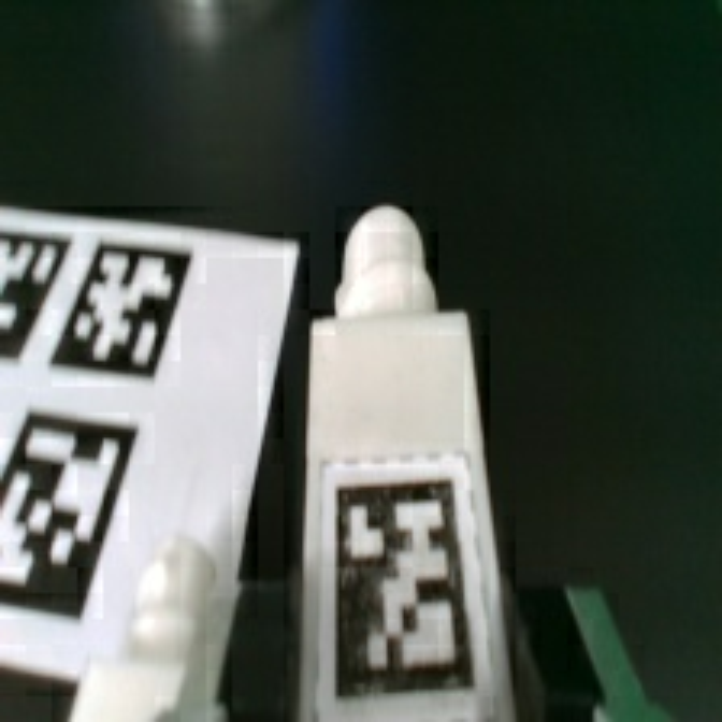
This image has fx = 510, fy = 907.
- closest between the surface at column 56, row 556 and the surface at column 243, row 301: The surface at column 56, row 556.
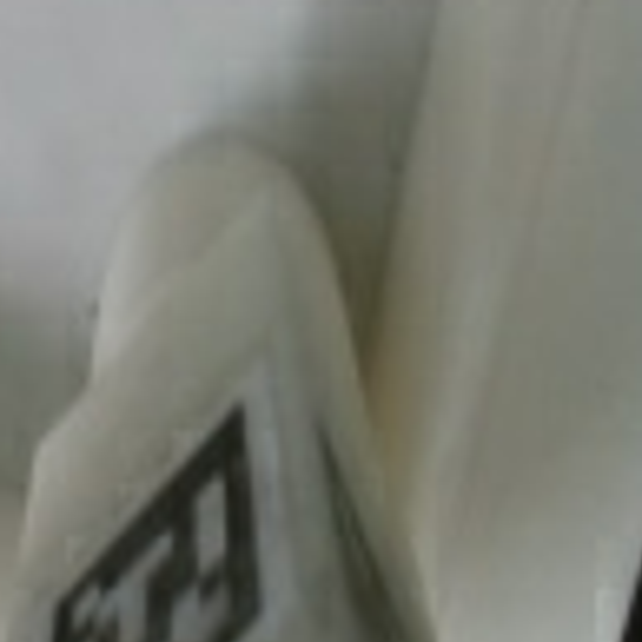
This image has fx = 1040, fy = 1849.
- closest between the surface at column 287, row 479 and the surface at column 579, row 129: The surface at column 287, row 479.
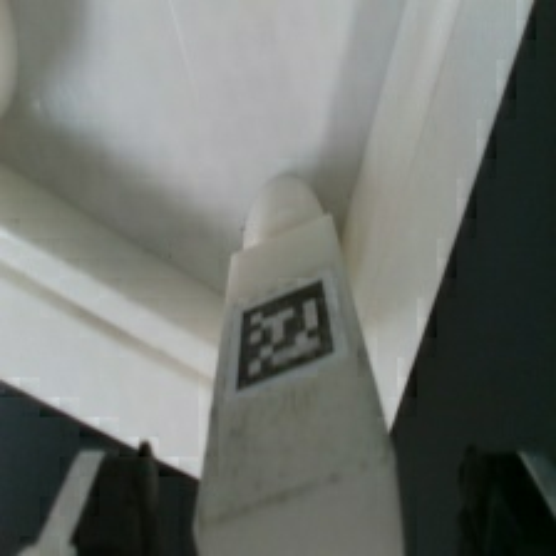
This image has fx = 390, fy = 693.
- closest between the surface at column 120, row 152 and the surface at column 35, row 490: The surface at column 120, row 152.
